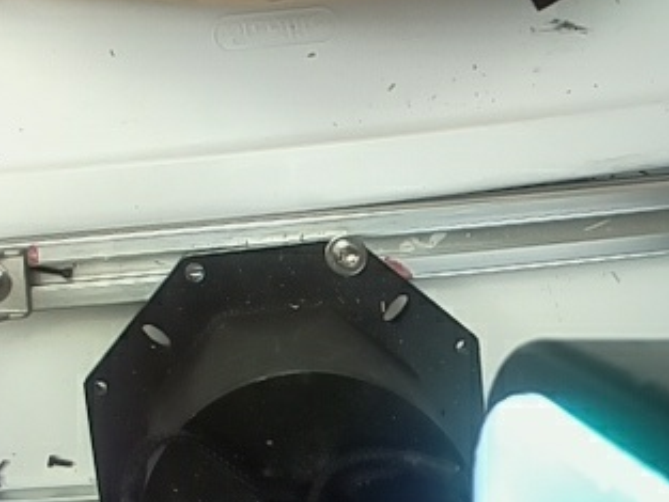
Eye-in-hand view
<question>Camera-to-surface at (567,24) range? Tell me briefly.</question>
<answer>It's roughly 304 mm from the lens.</answer>
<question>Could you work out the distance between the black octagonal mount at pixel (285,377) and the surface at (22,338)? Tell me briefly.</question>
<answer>~147 mm</answer>
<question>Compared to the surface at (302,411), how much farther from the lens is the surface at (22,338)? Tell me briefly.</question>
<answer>Roughly 81 mm farther from the camera.</answer>
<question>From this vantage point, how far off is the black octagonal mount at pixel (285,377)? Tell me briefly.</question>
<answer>It's 220 mm away.</answer>
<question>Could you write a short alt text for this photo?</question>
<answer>Black multi-sided plate with a round-headed bolt beside a metal rail on a white surface.</answer>
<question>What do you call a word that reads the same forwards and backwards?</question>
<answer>A palindrome</answer>
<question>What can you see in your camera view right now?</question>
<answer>A black angular plate with holes along its edge sits in front of a silver metal rail on a white surface scattered with dark specks, with a bright, glossy rounded object at the lower right.</answer>
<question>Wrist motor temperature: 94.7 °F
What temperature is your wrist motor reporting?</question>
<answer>94.7 °F</answer>
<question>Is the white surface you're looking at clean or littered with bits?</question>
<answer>It's littered with small dark bits and specks.</answer>
